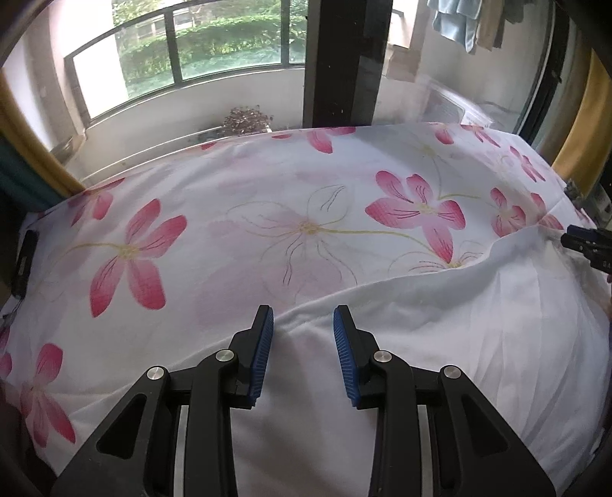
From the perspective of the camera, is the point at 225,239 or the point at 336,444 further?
the point at 225,239

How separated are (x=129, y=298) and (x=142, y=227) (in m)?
0.06

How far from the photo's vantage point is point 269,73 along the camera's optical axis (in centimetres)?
121.0

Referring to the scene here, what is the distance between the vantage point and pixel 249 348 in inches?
3.32

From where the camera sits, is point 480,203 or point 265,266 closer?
point 265,266

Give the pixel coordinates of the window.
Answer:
(214, 46)

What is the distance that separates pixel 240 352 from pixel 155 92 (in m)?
1.71

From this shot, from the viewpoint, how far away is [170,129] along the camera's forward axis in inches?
47.79

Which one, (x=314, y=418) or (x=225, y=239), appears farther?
(x=225, y=239)

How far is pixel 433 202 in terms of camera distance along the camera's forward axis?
0.20 meters

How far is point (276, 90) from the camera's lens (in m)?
1.30

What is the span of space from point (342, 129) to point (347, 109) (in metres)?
0.07

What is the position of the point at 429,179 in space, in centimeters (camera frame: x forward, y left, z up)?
(21.6, -13.2, 7.5)

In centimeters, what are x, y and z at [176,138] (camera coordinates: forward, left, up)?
(127.6, 84.2, 74.0)

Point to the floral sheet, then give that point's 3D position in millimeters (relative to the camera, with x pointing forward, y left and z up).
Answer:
(268, 214), at (176, 27, 27)

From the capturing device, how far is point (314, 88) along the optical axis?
10.13 inches

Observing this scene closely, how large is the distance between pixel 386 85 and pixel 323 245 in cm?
195.8

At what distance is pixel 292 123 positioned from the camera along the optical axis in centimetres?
152.4

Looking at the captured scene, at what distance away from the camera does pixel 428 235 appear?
6.78 inches
